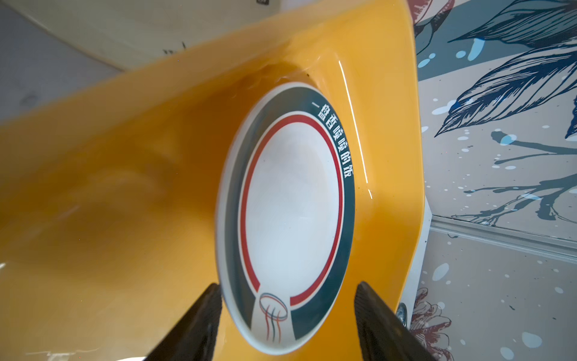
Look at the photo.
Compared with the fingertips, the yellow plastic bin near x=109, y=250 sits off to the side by 8.3 cm to the left.
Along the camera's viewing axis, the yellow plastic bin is 9.6 cm out.
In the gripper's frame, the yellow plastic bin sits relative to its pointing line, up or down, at 1.6 cm up.
